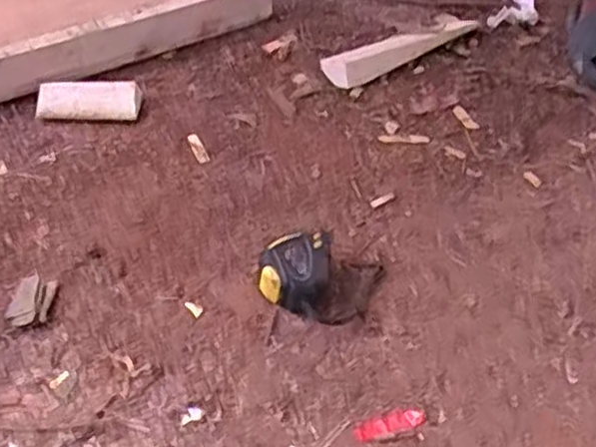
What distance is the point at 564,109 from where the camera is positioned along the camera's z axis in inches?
38.55

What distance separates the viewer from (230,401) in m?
0.646

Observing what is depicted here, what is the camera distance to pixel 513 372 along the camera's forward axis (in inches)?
26.10

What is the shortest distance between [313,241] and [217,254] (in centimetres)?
10.9

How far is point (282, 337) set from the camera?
68.7 cm

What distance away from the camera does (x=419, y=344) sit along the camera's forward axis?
689mm

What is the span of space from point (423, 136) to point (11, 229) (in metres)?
0.498

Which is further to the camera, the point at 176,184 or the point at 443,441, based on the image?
the point at 176,184

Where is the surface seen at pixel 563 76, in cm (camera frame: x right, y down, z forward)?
(35.3, -19.6, 103.5)

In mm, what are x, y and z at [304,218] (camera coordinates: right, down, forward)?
(7, -6, 807)

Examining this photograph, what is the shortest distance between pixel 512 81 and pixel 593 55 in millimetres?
111

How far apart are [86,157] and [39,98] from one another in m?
0.134

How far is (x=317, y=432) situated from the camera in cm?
62.3

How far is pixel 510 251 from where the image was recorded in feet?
2.530

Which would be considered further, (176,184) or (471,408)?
(176,184)

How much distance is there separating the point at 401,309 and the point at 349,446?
0.155 meters

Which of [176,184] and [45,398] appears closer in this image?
[45,398]

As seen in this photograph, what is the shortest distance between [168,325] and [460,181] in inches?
14.63

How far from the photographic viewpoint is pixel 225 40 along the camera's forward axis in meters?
1.110

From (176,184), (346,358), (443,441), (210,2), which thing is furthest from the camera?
(210,2)

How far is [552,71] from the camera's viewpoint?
1.044 m

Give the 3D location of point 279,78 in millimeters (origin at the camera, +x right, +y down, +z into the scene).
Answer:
(-26, -197, 1031)

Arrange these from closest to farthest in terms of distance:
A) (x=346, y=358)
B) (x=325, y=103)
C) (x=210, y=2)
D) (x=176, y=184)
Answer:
(x=346, y=358) < (x=176, y=184) < (x=325, y=103) < (x=210, y=2)
